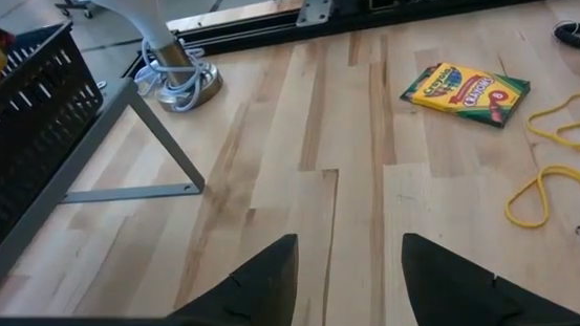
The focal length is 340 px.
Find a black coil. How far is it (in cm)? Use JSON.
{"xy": [565, 31], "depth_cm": 38.9}
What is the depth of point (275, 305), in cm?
7.3
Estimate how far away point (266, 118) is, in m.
0.43
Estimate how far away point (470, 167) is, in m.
0.31
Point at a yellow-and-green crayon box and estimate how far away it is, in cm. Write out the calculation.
Location: (479, 94)
Opposite edges: (419, 77), (517, 105)
Apparent span = √((517 - 419)² + (105 - 77)²) = 102 px
Actual span ≈ 11.5 cm
Depth = focal length · actual span / apparent span = 340 · 11.5 / 102 = 38.3 cm
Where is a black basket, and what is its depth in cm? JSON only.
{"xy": [41, 106], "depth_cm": 19.5}
